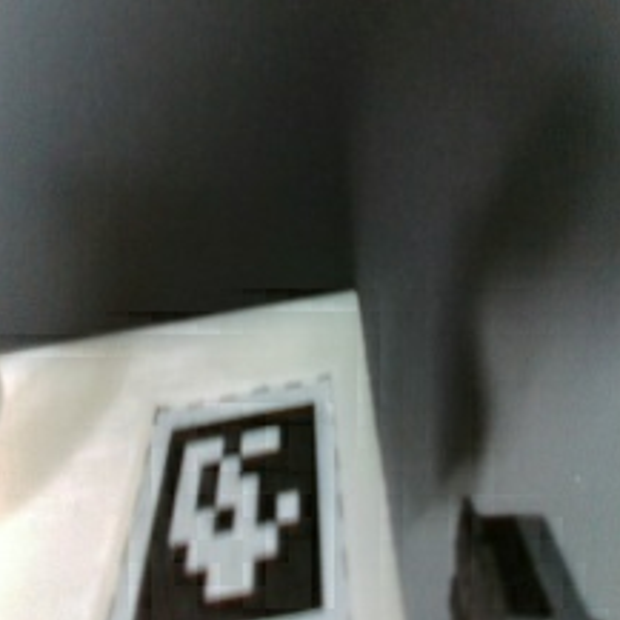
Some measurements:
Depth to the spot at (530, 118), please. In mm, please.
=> I'd say 71 millimeters.
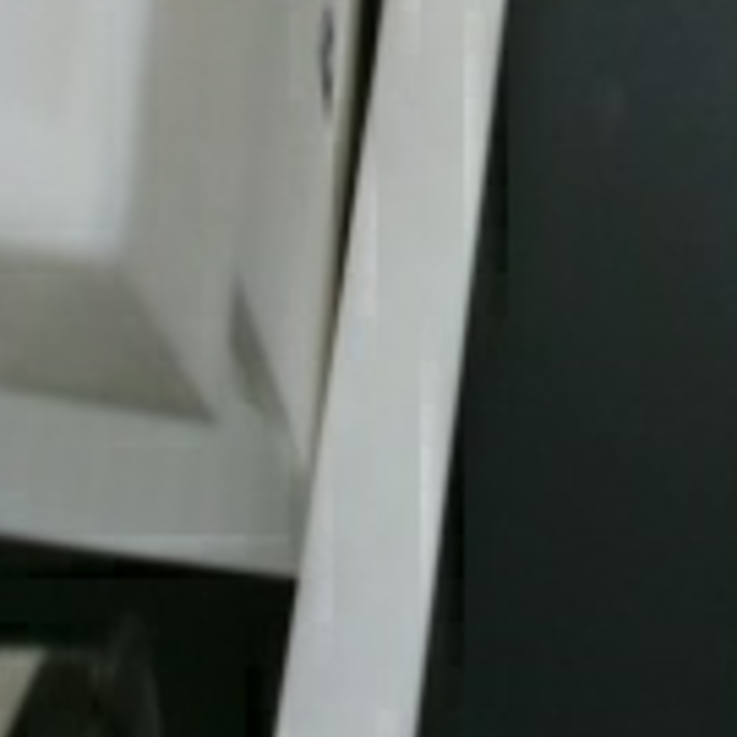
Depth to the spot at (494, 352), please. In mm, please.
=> I'd say 167 millimeters.
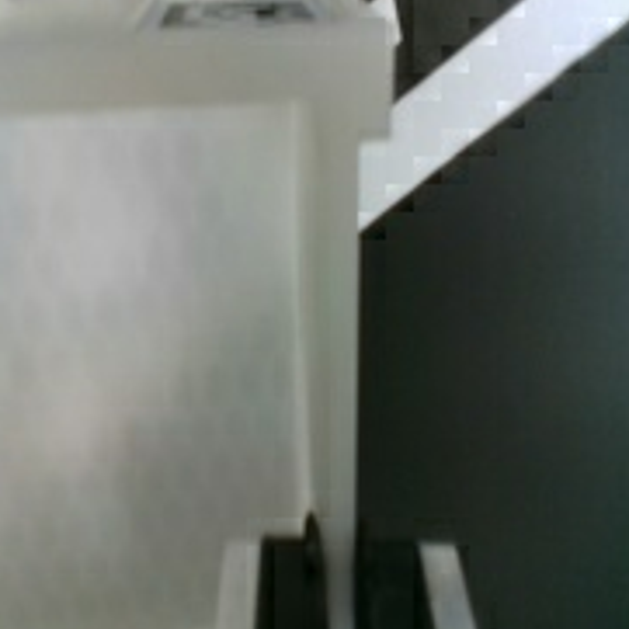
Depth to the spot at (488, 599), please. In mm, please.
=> I'd say 142 millimeters.
